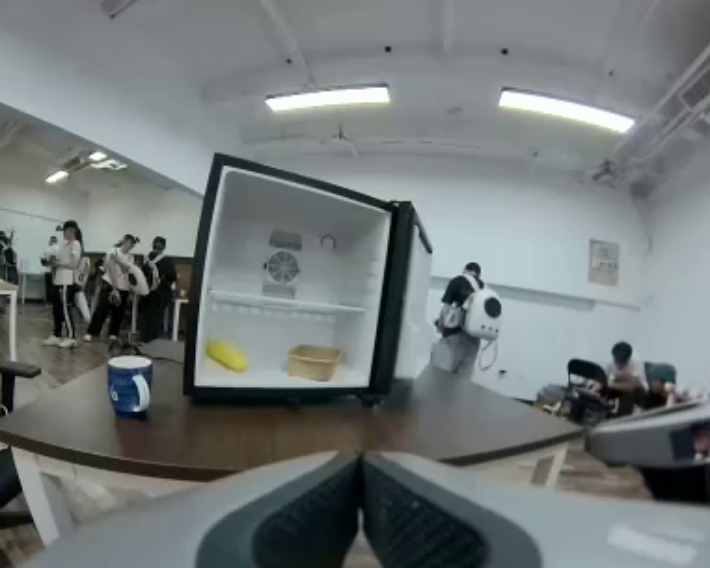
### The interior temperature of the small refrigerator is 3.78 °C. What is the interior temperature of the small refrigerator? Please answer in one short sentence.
The interior temperature of the small refrigerator is 3.78 °C.

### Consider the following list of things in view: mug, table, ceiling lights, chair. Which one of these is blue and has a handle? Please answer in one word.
Mug

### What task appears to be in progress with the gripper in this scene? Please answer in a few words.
Handling items at a mini refrigerator

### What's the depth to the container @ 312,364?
Roughly 0.6 m.

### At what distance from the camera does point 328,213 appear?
Its depth is about 0.7 m.

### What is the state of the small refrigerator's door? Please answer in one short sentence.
The door of the small refrigerator is open.

